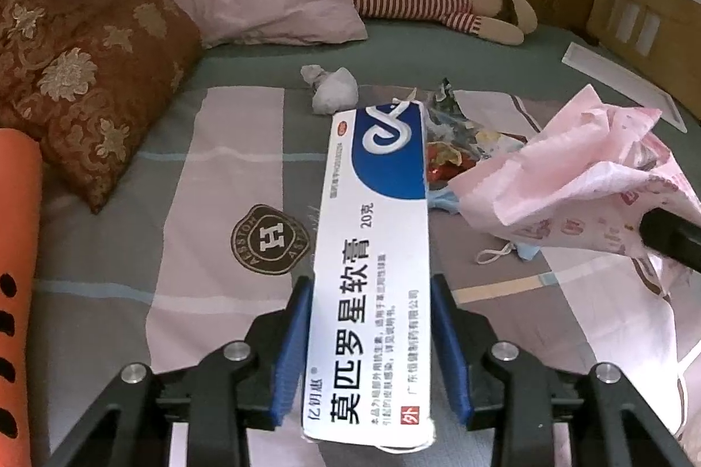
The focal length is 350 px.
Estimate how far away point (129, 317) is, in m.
0.242
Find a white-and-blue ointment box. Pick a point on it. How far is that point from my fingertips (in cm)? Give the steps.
Where the fingertips would meet: pixel (369, 291), depth ≈ 13.1 cm
White-and-blue ointment box: pixel (375, 253), depth ≈ 11.2 cm
Ahead = object depth − fingertip depth = 11.2 − 13.1 = -1.9 cm
Right of the fingertips ≈ 0.2 cm
Down from the fingertips ≈ -1.7 cm
Distance = √(ahead² + right² + down²) = √((-1.9)² + 0.2² + (-1.7)²) = 2.6 cm
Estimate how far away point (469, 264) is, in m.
0.342
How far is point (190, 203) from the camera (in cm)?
34.7
